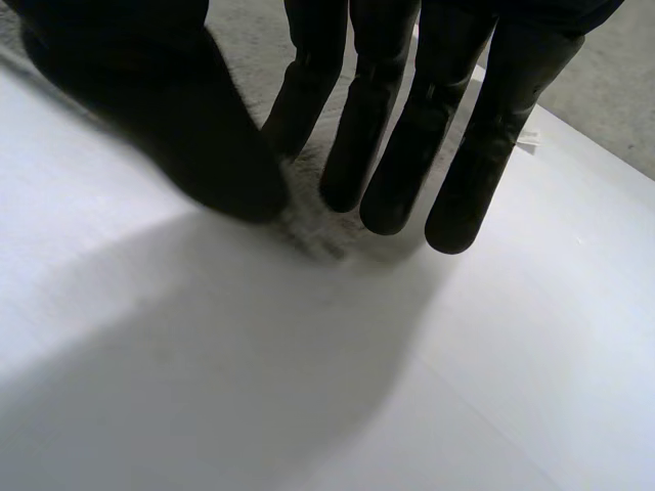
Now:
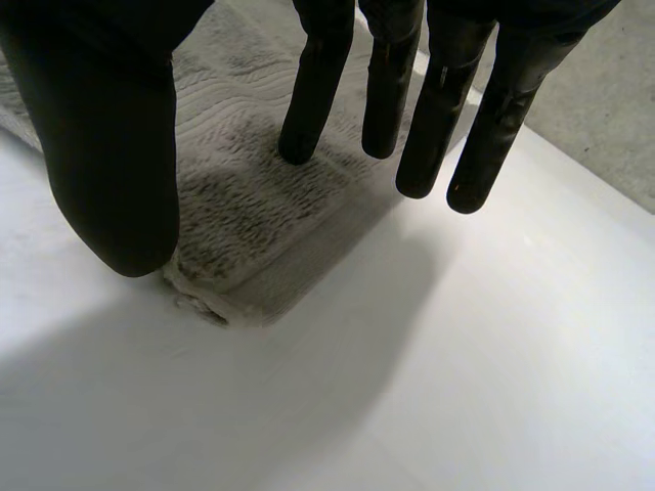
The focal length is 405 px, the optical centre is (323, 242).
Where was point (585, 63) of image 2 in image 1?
[631, 61]
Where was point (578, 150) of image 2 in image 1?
[622, 148]
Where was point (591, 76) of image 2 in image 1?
[636, 73]
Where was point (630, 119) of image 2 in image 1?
out of view
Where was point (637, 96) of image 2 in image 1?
out of view
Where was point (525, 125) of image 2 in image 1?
[567, 123]
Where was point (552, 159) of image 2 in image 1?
[595, 157]
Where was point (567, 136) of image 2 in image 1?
[610, 134]
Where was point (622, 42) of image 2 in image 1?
out of view
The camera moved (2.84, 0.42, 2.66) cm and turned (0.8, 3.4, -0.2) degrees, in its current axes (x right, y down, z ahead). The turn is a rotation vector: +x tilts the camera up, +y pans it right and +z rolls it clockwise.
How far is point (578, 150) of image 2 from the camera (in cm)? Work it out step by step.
Same point in image 1: (622, 148)
Lens distortion: small
Corrected for the turn = (622, 148) rotated by (-0.8, -3.4, 0.2) degrees = (586, 159)
Parallax in y = 159 - 150 = 9 px, too small to triangulate
Depth ≈ 51.7 cm
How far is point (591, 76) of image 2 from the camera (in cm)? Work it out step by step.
Same point in image 1: (636, 73)
Lens distortion: small
Corrected for the turn = (636, 73) rotated by (-0.8, -3.4, 0.2) degrees = (598, 88)
Parallax in y = 88 - 76 = 12 px
Pixels from centre = 88 - 242 = -154 px
Depth = (focal length × move down - pixels from centre × move ahead) / parallax = (405 × 0.42 - (-154) × 2.66) / 12 = (170.1 - (-409.64)) / 12 = 579.74 / 12 = 48.3 cm
